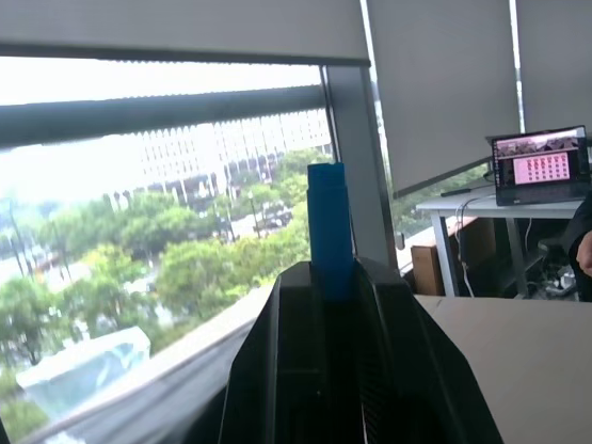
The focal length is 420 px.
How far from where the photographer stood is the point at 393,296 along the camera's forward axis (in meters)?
0.074

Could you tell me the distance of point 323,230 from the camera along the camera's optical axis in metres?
0.087

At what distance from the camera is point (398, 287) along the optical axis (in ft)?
0.250

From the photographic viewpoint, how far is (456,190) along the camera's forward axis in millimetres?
1538

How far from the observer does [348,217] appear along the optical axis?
0.088m

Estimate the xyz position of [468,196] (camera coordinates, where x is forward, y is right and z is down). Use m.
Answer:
(1.434, 0.586, -0.084)

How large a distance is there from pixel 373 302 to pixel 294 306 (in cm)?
1.4

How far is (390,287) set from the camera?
76mm

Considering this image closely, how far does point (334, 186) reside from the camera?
8.8 cm

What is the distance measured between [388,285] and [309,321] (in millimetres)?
17

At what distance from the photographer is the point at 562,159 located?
54.70 inches

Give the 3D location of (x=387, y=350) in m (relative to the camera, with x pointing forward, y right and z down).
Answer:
(0.064, 0.014, 0.020)

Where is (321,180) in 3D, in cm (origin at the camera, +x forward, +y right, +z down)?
(8.8, 0.5, -0.8)

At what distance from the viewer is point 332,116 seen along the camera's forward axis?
129.3 centimetres
